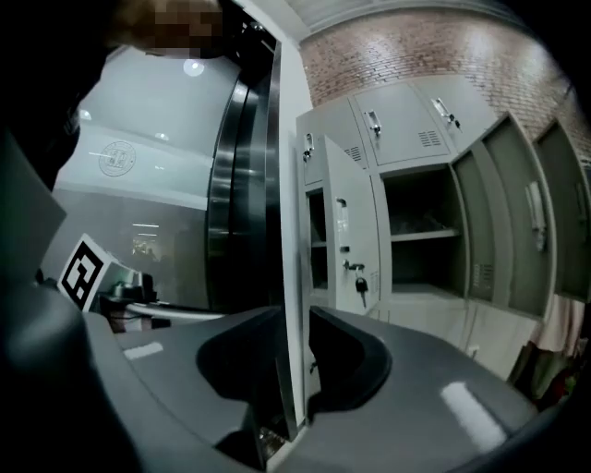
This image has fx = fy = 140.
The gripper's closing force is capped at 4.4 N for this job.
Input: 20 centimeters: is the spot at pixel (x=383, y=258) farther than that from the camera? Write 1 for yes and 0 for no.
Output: 1
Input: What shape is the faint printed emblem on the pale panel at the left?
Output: Round, like a circle
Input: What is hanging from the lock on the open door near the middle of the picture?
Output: It is a key with a dark head.
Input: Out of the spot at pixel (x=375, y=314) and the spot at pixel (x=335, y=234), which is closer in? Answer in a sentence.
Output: Of the spot at pixel (x=375, y=314) and the spot at pixel (x=335, y=234), the camera is closer to the spot at pixel (x=335, y=234).
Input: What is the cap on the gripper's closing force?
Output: 4.4 N
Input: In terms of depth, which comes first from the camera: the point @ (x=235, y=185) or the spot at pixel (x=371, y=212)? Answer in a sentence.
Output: The point @ (x=235, y=185) and the spot at pixel (x=371, y=212) differ in depth, and the closer of them is the spot at pixel (x=371, y=212).
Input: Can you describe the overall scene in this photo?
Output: The view is through a wide, rounded lens, with a dark grey gripper at the bottom. A bank of grey metal compartments stands on the right in front of a brick wall, with some doors hanging open. On the left is a pale, shiny panel reflecting lights, next to a dark metal frame.
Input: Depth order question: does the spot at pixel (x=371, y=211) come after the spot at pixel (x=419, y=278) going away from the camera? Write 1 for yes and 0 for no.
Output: 0
